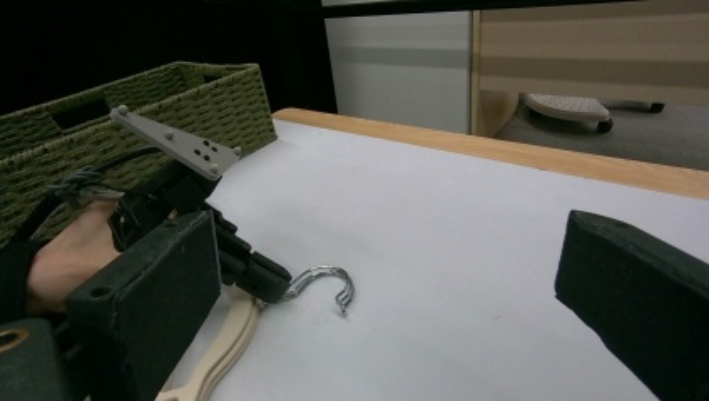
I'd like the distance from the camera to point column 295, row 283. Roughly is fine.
Approximately 322 mm
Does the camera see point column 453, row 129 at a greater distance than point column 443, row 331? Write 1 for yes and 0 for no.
1
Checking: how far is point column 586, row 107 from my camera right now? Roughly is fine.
Approximately 1656 mm
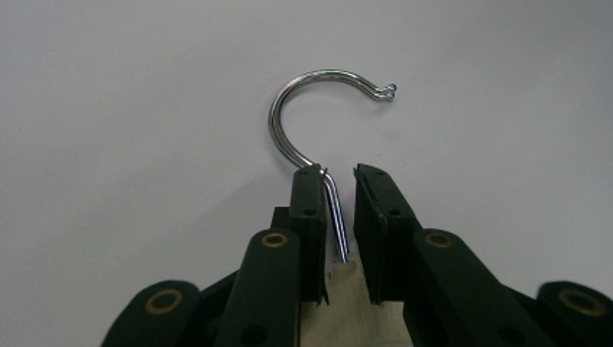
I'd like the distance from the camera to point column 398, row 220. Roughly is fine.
Approximately 73 mm
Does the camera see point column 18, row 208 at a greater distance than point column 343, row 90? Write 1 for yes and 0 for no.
0
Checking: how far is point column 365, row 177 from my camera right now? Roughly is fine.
Approximately 90 mm
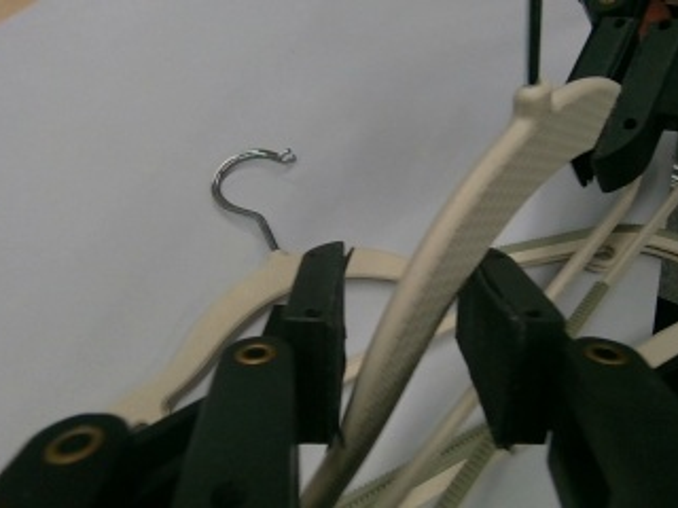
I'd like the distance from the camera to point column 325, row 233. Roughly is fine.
Approximately 254 mm
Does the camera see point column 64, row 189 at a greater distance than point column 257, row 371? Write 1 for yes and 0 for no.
1
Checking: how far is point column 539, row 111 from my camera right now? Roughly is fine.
Approximately 89 mm
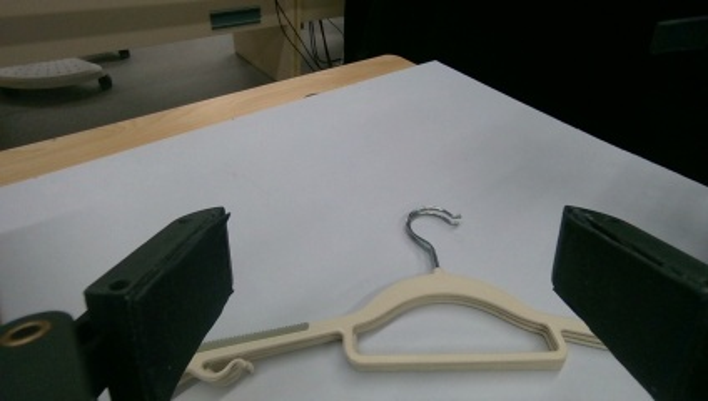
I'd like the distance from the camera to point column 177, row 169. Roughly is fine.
Approximately 365 mm
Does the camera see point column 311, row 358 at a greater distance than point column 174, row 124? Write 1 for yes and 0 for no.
0
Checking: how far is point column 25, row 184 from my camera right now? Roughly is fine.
Approximately 328 mm
